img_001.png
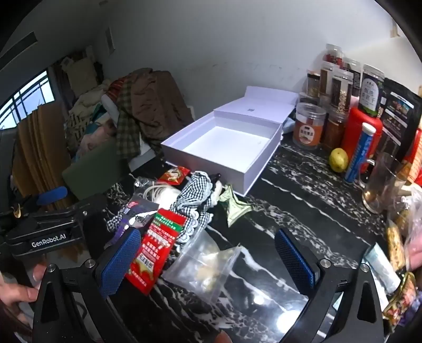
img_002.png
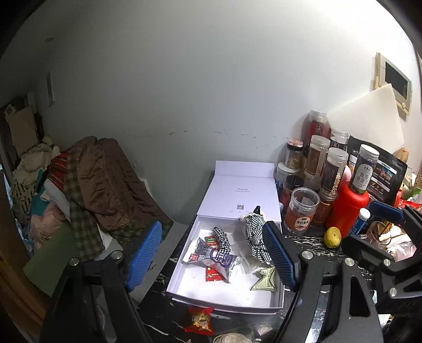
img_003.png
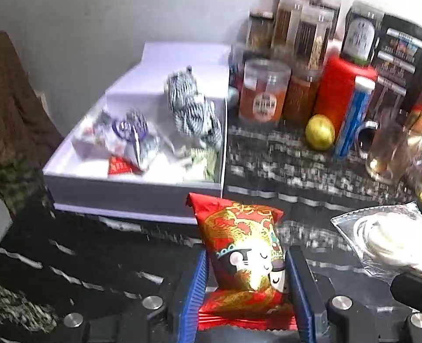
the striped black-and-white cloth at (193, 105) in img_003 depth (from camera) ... 36.7 cm
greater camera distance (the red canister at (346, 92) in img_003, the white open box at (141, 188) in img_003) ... the red canister
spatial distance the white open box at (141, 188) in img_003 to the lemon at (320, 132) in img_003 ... 30.5 cm
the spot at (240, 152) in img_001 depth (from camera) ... 39.6 cm
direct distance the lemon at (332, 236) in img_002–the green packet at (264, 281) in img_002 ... 21.9 cm
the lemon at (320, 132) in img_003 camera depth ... 42.2 cm
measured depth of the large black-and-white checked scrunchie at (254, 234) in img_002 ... 32.4 cm
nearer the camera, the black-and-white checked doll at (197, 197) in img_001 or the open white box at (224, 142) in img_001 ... the black-and-white checked doll
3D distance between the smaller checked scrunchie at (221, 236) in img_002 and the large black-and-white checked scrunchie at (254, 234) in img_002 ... 9.3 cm
